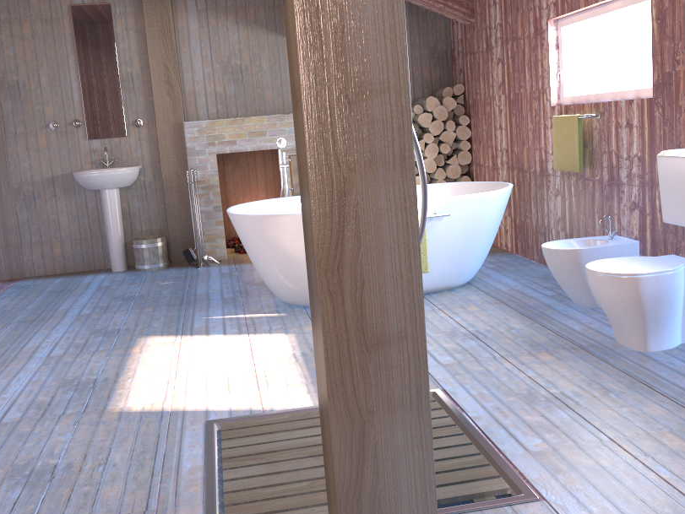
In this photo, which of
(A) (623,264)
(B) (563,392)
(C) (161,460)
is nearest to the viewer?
(C) (161,460)

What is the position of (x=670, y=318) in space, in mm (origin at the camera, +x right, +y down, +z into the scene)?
(1513, 284, 3494)

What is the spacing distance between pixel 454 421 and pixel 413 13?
5174 millimetres

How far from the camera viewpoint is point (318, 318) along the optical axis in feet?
6.14

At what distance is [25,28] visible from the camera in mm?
6569

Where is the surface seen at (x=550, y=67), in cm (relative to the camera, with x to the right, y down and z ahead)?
(143, -131, 516)

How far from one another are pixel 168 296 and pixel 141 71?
2.41 m

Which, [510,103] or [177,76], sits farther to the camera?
[177,76]

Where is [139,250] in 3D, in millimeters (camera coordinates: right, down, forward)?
(-1815, -61, 6679)

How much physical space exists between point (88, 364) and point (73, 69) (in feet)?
12.0

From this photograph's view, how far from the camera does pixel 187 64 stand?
6858 millimetres

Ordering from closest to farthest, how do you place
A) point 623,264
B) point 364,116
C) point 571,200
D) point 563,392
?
point 364,116 → point 563,392 → point 623,264 → point 571,200

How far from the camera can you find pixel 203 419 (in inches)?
123

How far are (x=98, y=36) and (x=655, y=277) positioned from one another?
17.3ft

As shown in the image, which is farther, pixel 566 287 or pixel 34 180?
pixel 34 180

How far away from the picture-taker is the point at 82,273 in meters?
6.85

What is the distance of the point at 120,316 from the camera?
5.07 meters

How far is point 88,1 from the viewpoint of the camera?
6.62 m

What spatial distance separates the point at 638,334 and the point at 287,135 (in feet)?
13.7

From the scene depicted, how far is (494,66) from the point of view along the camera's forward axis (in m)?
6.18

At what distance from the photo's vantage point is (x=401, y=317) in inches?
72.2

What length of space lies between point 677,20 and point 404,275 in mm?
2697

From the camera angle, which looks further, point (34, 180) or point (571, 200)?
point (34, 180)
